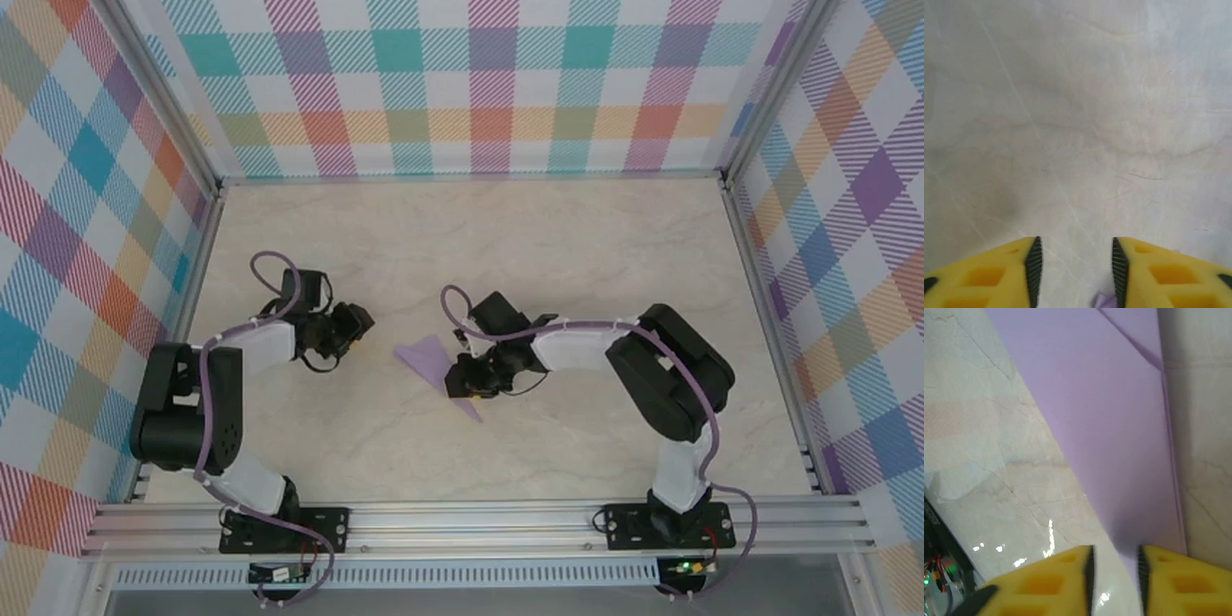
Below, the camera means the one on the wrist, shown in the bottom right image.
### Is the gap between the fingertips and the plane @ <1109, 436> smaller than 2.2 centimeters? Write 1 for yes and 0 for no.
0

